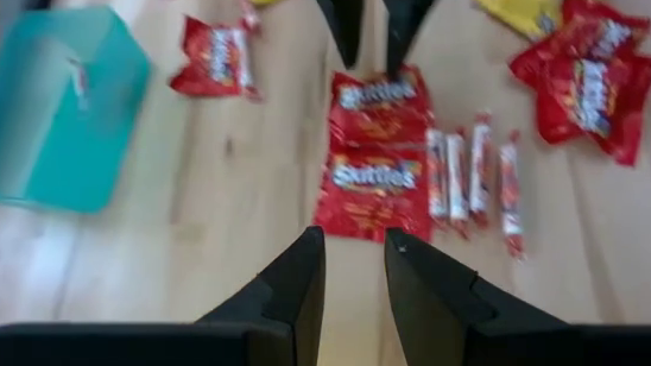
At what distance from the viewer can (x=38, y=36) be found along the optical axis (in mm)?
376

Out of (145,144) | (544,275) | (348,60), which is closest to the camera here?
(544,275)

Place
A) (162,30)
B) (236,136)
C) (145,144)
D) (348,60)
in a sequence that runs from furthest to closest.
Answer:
1. (162,30)
2. (145,144)
3. (236,136)
4. (348,60)

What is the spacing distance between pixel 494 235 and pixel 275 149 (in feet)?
0.587

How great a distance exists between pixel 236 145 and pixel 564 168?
25.0 cm

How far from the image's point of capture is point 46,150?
15.17 inches

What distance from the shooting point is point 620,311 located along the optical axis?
0.743 ft

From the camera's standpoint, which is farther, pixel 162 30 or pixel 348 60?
pixel 162 30

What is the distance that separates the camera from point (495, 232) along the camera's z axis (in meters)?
0.257

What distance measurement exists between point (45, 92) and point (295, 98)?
0.916ft

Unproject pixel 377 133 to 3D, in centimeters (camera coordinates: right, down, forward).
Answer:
(3.9, -3.8, 29.4)

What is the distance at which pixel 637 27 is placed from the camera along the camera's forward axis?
0.859 feet

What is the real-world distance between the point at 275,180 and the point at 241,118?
7.1cm

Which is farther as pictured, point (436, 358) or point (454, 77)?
point (454, 77)

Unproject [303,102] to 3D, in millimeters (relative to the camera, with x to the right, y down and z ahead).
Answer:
(-19, -69, 330)

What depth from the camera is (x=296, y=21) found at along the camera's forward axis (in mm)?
363

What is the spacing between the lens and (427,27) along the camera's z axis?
32.5cm

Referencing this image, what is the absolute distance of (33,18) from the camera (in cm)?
36.1

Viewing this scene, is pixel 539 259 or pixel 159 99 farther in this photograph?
pixel 159 99

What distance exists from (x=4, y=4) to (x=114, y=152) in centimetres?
253.1

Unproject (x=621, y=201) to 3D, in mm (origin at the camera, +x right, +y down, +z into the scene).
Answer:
(189, 12, 246)

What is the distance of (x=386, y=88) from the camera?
30.2 cm

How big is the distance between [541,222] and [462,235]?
0.050 meters
